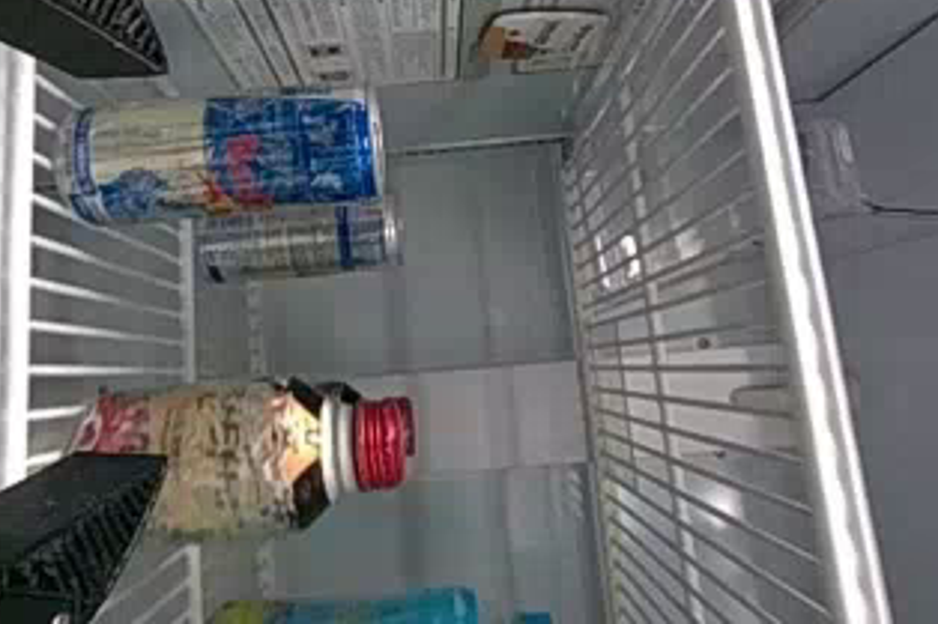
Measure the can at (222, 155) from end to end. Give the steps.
Physical size ≈ 13.5 cm
Endpoints: (54, 169), (382, 143)
Size in pixels = sqrt((382 - 54)^2 + (169 - 143)^2) = 329 px
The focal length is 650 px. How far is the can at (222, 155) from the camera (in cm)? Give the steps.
Depth = focal length * physical size / size in pixels = 650 * 13.5 / 329 = 26.7 cm
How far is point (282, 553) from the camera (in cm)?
55.2
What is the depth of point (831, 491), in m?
0.206
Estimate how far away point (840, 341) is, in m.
0.504
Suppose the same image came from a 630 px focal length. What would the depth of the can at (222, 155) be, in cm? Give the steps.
Depth = focal length * physical size / size in pixels = 630 * 13.5 / 329 = 25.9 cm
